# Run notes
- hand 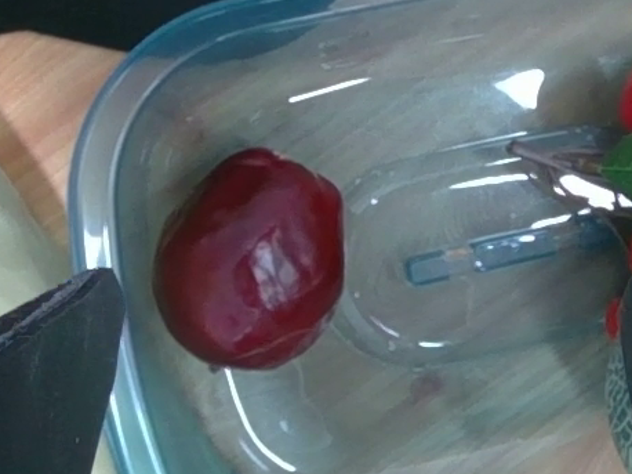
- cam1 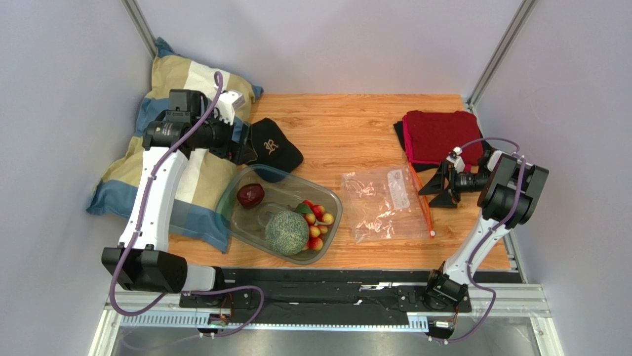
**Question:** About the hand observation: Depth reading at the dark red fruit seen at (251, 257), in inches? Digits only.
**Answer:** 13

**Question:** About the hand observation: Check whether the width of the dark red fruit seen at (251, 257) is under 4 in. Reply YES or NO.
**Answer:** YES

